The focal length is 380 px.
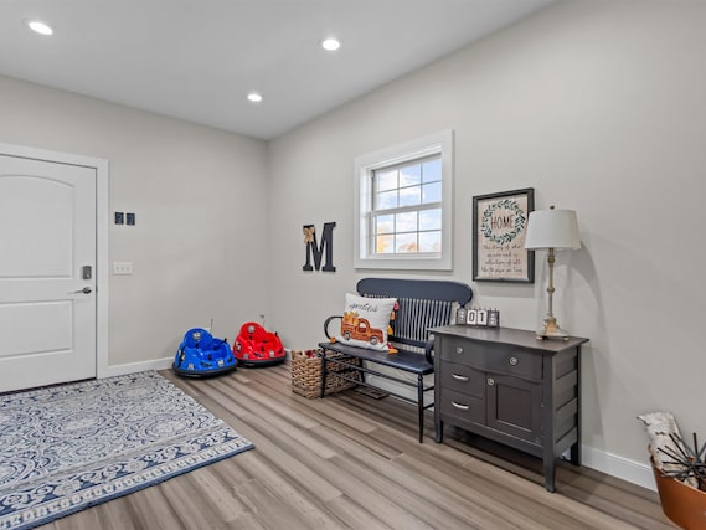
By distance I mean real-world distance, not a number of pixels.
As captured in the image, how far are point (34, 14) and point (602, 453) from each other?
4537mm

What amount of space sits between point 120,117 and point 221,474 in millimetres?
3711

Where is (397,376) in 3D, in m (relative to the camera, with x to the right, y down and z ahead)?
(0.39, 0.98, 3.40)

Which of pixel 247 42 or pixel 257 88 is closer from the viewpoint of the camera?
pixel 247 42

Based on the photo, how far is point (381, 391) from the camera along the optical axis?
349 cm

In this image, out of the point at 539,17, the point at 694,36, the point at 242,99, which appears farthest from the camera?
the point at 242,99

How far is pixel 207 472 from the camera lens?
2164mm

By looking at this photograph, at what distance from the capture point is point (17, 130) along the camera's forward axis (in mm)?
3426

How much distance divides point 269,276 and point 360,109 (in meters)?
2.43

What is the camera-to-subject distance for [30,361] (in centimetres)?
348

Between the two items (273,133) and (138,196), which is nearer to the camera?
(138,196)

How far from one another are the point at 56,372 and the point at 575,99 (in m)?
4.83

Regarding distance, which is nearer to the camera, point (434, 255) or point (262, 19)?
point (262, 19)

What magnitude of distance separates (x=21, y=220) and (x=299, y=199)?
8.77ft

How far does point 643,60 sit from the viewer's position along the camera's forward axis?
2.13 m

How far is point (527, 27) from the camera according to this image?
2.59 m

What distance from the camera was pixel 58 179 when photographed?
142 inches

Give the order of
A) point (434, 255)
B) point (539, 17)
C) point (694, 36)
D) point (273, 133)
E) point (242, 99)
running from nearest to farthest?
point (694, 36)
point (539, 17)
point (434, 255)
point (242, 99)
point (273, 133)

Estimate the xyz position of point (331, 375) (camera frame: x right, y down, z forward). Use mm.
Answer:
(-192, 1000, 3479)

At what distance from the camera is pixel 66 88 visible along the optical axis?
3.62 meters

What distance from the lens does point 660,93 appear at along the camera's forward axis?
2072 millimetres

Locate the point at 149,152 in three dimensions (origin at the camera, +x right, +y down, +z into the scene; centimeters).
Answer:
(-224, -124, 418)

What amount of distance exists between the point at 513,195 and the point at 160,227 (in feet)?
11.9
